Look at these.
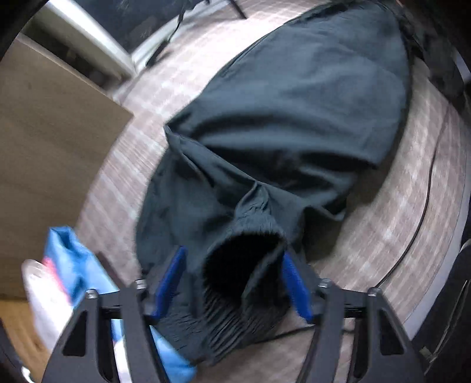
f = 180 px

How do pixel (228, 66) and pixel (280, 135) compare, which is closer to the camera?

pixel (280, 135)

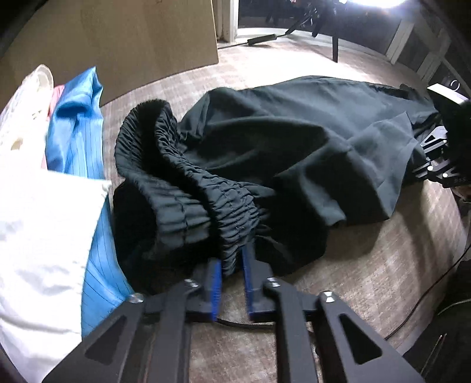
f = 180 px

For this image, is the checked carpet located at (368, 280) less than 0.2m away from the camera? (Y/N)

Y

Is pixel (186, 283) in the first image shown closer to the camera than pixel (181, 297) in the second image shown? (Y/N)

N

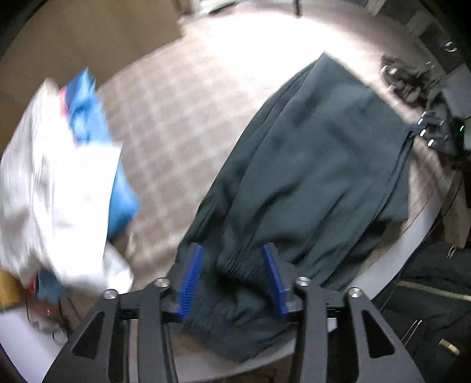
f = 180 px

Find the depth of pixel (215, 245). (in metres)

approximately 0.182m

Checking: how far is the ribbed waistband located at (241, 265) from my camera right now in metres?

approximately 0.170m

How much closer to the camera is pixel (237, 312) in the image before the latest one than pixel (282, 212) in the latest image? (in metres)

0.063m

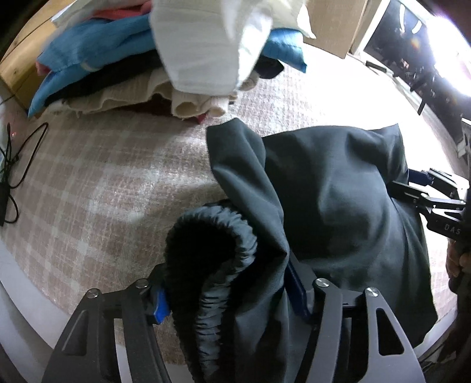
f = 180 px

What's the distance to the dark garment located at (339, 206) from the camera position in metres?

approximately 0.112m

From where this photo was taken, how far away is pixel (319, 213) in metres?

approximately 0.115m

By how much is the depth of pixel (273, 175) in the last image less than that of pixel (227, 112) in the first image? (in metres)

0.046m

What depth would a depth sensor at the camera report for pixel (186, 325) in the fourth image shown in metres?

approximately 0.083m

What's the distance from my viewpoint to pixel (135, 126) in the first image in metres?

approximately 0.236m

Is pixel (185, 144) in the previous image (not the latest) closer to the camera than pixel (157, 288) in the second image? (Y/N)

N

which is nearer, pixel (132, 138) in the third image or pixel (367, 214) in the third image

pixel (367, 214) in the third image

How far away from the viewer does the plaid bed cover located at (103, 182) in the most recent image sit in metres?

approximately 0.123m

